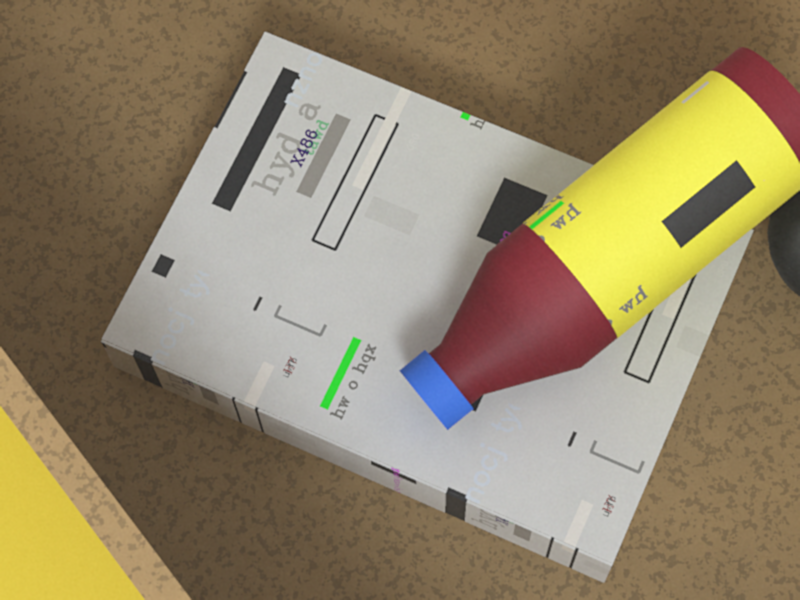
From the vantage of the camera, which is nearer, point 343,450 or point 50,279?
point 343,450

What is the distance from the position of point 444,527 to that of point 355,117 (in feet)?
0.576

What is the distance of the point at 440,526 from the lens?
777mm

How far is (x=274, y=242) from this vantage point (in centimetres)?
78.2

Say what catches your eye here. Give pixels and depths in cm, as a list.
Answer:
- book [372, 276]: 77.6 cm

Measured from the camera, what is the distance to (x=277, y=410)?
75.8 cm

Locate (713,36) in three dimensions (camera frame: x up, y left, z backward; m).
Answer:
(0.118, -0.140, -0.849)

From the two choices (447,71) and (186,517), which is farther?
(447,71)

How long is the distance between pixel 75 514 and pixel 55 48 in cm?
21.4

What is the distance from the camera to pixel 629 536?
0.774 meters

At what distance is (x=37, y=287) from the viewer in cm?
81.4

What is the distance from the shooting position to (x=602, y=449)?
29.55 inches

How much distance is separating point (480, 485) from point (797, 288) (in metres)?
0.155

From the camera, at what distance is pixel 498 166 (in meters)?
0.792

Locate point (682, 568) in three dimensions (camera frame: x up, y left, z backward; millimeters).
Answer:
(-109, -115, -770)

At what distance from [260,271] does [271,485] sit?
0.089m

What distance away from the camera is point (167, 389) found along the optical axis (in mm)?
796

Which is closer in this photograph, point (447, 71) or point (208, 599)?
point (208, 599)
